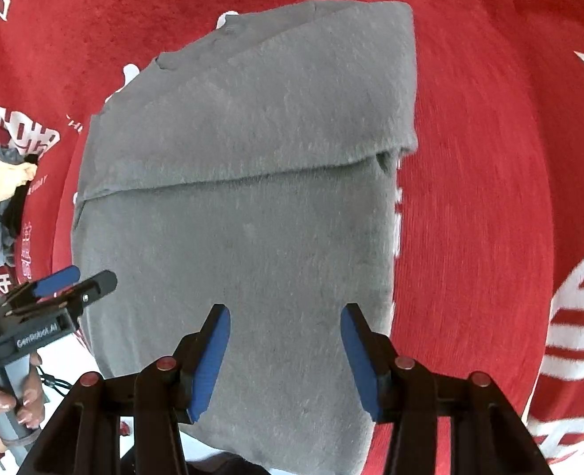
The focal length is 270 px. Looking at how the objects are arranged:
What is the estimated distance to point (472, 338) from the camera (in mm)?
136

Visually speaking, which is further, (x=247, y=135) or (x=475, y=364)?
(x=247, y=135)

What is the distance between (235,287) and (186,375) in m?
0.11

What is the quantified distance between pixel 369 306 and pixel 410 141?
0.338 feet

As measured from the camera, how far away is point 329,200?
0.16 m

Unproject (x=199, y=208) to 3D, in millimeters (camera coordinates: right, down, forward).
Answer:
(-71, -23, 201)

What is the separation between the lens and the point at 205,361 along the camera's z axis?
0.264 feet

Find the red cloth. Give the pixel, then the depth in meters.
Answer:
[490,117], 0.145 meters

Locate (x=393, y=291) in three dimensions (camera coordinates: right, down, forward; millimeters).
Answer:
(59, 31, 148)

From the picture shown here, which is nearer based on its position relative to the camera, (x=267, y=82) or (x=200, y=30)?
(x=267, y=82)

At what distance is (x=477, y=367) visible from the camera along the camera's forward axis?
13.2 centimetres

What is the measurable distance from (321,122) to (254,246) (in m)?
0.09

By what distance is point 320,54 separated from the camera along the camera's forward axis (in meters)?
0.17

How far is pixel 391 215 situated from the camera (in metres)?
0.15

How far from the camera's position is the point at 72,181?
1.326ft

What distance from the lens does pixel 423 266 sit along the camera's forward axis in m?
0.15

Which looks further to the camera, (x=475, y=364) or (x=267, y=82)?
(x=267, y=82)
